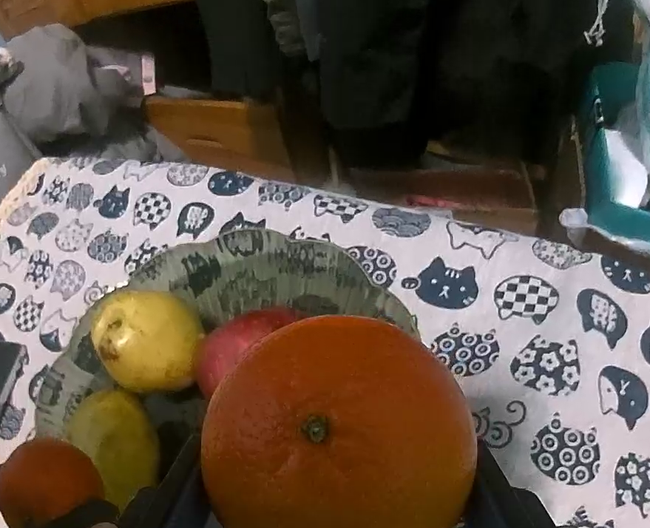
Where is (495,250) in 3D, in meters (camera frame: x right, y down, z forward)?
(0.110, -0.011, 0.283)

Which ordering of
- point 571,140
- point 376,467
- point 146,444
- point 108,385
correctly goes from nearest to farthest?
point 376,467 < point 146,444 < point 108,385 < point 571,140

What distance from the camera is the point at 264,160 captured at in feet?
2.683

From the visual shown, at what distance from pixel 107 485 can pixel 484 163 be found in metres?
0.672

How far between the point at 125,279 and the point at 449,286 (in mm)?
253

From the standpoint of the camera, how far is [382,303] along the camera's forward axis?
0.255 m

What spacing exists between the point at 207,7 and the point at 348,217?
15.10 inches

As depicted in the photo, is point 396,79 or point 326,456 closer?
point 326,456

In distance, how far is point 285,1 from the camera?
0.453 meters

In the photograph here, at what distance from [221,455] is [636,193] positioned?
1.481 ft

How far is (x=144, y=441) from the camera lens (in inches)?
8.78

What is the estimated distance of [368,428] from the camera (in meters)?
0.086

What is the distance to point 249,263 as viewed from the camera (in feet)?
1.069

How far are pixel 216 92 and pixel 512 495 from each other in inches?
34.16

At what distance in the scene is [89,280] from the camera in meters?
0.360

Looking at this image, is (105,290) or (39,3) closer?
(105,290)

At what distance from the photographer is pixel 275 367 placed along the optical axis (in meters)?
0.096

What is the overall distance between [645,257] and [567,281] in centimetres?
17.2

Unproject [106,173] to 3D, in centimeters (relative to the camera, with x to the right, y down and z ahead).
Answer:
(-21.9, -9.8, 42.0)

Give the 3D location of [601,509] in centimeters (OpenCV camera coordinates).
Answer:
(14.2, 12.0, 17.6)

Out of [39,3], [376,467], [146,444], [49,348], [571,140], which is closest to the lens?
[376,467]

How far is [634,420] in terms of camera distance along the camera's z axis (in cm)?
20.3

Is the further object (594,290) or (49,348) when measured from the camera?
(49,348)
